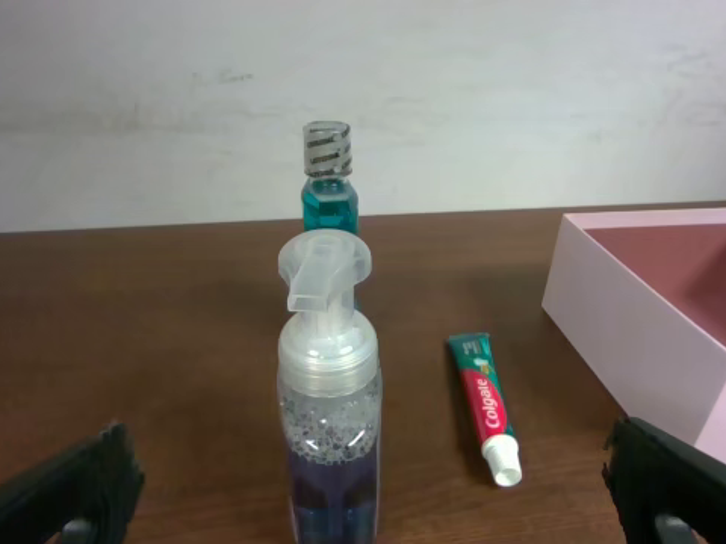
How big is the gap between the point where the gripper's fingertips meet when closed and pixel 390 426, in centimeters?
23.8

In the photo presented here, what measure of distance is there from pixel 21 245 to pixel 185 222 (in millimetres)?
174

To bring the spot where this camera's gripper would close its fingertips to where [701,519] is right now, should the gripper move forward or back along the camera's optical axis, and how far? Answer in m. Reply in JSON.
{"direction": "back", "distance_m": 0.027}

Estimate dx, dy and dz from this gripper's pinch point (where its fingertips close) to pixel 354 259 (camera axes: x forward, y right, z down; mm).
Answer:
(91, -5, -39)

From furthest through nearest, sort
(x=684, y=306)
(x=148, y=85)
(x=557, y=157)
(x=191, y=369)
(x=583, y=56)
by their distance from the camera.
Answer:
1. (x=557, y=157)
2. (x=583, y=56)
3. (x=148, y=85)
4. (x=684, y=306)
5. (x=191, y=369)

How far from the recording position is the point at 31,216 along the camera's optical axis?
588mm

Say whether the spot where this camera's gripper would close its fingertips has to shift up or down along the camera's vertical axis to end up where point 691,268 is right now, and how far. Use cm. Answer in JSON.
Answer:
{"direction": "up", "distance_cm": 3.7}

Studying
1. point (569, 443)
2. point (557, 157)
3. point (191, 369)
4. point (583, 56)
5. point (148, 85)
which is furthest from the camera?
point (557, 157)

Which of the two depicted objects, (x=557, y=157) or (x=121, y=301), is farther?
(x=557, y=157)

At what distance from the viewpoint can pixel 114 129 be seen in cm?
55.4

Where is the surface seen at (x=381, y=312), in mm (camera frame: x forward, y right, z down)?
(439, 17, 36)

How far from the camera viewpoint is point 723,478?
6.6 cm

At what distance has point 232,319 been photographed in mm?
431

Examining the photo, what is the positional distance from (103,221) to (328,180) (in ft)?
1.320

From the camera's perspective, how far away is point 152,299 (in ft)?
1.502

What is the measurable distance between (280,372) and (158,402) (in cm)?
19.9

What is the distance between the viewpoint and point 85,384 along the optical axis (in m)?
0.358

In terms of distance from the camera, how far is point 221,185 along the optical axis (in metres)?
0.600

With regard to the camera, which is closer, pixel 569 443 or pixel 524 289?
pixel 569 443

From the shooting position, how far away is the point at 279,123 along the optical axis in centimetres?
57.4

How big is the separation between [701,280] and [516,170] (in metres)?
0.264

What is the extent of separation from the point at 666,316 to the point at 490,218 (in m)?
0.339

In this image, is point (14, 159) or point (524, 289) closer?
point (524, 289)

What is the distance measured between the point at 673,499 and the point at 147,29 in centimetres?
58.8

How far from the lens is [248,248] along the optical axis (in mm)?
553

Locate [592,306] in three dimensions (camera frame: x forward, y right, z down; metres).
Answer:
(0.376, 0.178, 0.026)

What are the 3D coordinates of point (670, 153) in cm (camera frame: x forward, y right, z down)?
(65.6, 42.2, -16.3)
